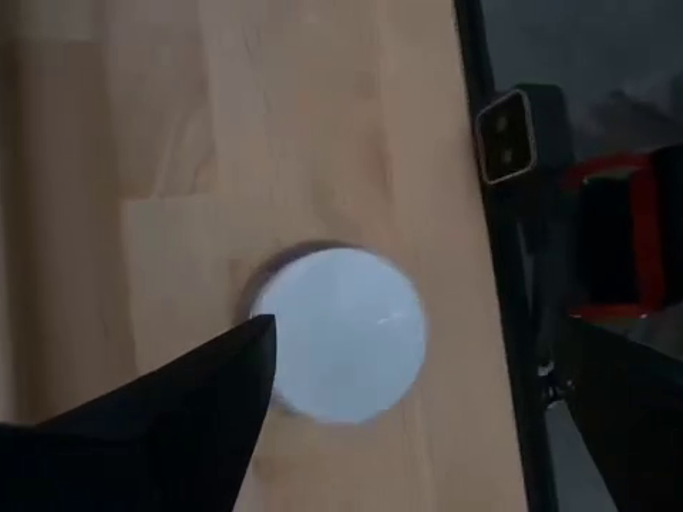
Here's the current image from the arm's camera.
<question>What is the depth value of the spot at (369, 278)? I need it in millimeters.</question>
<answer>137 mm</answer>
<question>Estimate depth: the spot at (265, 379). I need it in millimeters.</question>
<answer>99 mm</answer>
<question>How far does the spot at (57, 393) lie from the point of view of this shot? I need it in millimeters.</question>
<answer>219 mm</answer>
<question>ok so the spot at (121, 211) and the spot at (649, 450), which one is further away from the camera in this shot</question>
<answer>the spot at (121, 211)</answer>
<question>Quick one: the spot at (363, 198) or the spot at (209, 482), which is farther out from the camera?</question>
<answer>the spot at (363, 198)</answer>
